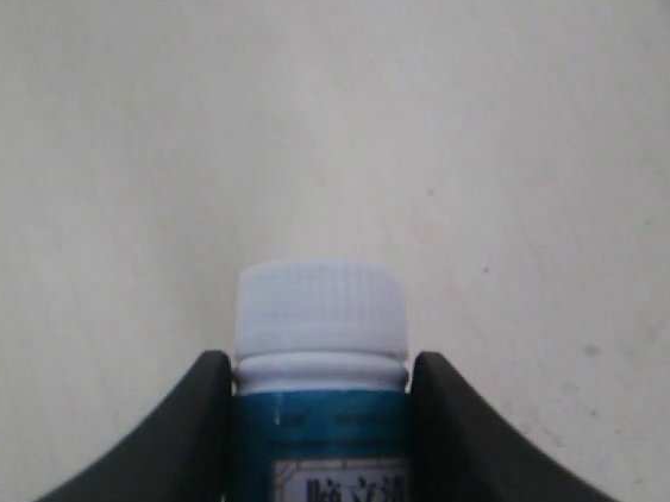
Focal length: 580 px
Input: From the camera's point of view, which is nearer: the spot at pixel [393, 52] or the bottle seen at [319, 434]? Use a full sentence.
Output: When the spot at pixel [393, 52] and the bottle seen at [319, 434] are compared by distance to the camera, the closer is the bottle seen at [319, 434].
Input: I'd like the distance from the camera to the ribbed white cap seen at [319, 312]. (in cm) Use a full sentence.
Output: The z-distance from the camera to the ribbed white cap seen at [319, 312] is 10.0 cm.
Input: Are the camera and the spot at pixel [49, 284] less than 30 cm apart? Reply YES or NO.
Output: YES.
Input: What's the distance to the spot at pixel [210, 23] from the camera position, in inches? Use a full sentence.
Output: The estimated depth of the spot at pixel [210, 23] from the camera is 7.9 in.
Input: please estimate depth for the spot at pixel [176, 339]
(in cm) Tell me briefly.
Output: The depth of the spot at pixel [176, 339] is 16.3 cm.
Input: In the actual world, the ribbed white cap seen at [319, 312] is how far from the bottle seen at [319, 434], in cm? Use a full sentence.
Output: distance from the ribbed white cap seen at [319, 312] to the bottle seen at [319, 434] is roughly 2.0 cm
